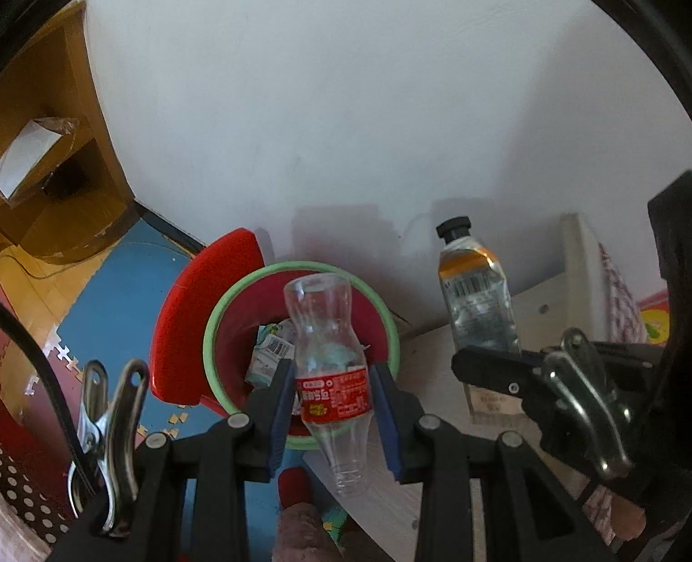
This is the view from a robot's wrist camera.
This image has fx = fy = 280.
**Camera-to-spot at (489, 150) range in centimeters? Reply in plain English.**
About 21.8 cm.

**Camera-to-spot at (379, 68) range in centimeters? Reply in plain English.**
About 19.9 cm.

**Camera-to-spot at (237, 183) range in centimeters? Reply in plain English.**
About 43.3 cm.

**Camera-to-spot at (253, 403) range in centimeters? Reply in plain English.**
About 8.6 cm.

